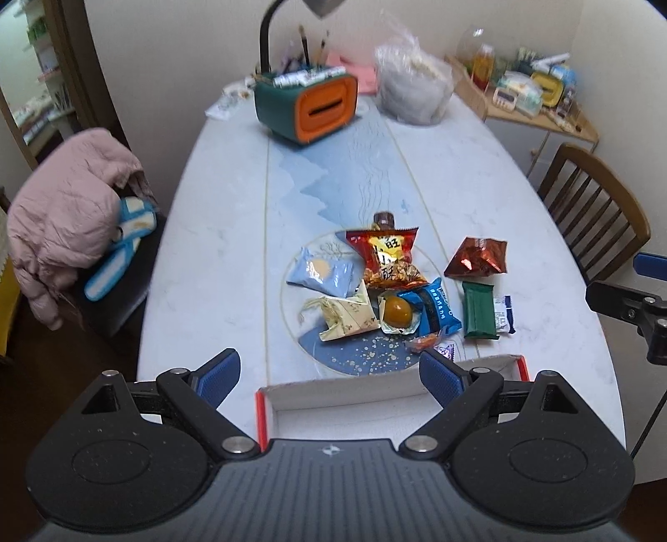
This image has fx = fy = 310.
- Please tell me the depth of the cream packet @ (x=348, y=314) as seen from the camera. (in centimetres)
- 38.5 cm
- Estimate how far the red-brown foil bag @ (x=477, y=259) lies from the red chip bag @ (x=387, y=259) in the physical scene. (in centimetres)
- 14.3 cm
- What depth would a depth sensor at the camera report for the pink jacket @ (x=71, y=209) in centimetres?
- 65.0 cm
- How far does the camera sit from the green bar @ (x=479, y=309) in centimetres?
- 41.1 cm
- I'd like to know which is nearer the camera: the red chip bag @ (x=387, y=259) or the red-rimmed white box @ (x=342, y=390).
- The red-rimmed white box
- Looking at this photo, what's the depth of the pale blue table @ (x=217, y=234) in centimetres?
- 50.4 cm
